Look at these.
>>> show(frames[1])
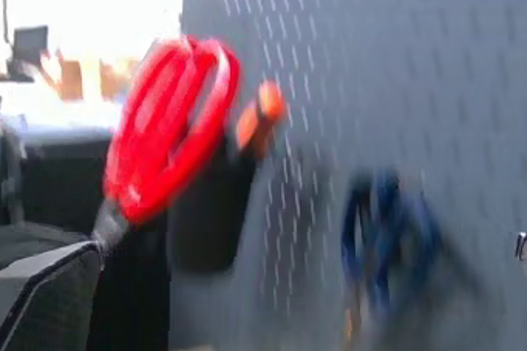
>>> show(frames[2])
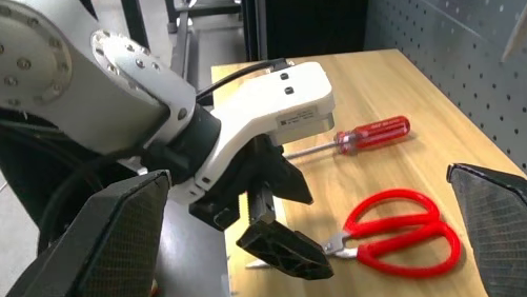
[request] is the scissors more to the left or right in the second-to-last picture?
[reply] left
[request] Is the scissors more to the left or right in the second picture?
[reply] right
